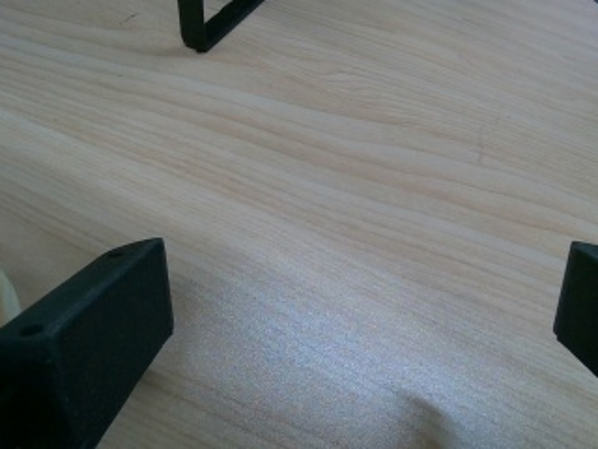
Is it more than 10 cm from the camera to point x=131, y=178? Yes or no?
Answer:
Yes
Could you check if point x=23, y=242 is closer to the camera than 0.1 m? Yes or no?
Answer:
No
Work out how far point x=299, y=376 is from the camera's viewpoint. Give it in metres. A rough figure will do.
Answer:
0.16 m
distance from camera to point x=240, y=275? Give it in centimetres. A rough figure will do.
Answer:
18 cm
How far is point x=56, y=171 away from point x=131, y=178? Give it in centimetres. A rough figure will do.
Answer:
4 cm
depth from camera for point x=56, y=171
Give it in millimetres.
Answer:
209 mm
